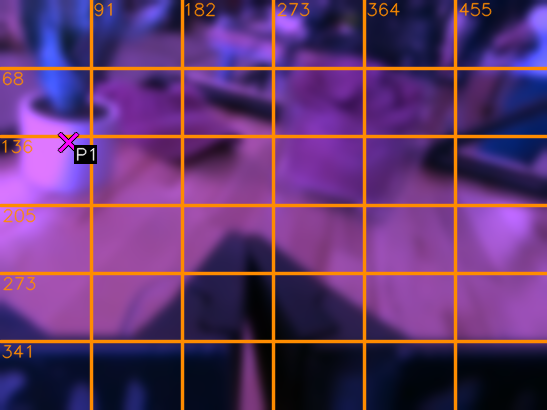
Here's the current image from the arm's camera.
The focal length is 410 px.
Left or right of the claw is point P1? Left, judging by the image.
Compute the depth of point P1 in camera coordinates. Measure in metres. 0.393 meters or so.
